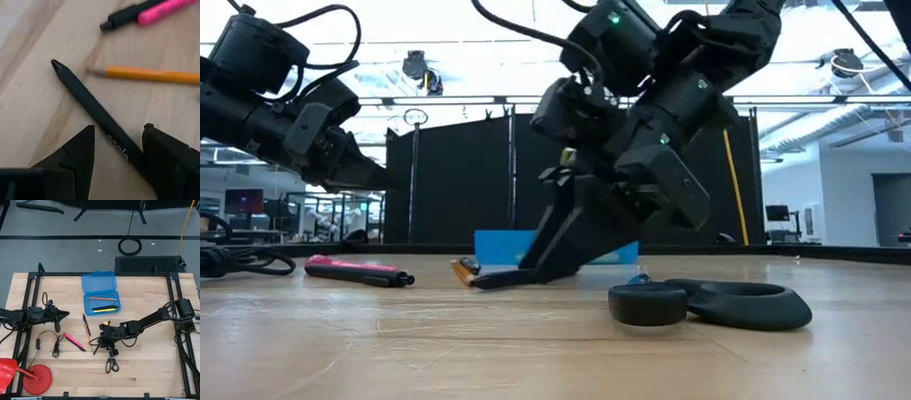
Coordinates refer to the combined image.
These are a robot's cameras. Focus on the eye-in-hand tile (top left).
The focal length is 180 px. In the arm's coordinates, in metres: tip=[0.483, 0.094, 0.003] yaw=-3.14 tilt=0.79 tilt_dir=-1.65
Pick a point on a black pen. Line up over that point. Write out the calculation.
Black pen: pixel (88, 108)
Going straight down, the gripper lands at: (117, 132)
Offset right in the image ≈ -0.018 m
Offset up in the image ≈ 0.014 m
Image right, in the arm's axes = (cos(yaw), sin(yaw)) = (cos(-3.14), sin(-3.14)) = (-1.000, -0.002)
Image up, in the arm's axes = (-sin(yaw), cos(yaw)) = (0.002, -1.000)
Move = offset right × image right + offset up × image up = -0.018 × (-1.000, -0.002) + 0.014 × (0.002, -1.000) = (0.018, -0.014) m
New position = tip + move = (0.483, 0.094) + (0.018, -0.014) = (0.501, 0.080) m
Distance to move = √(0.018² + (-0.014)²) = 0.023 m
Lined up before the move (within 0.02 m)? 0.023 ≥ 0.02, so no
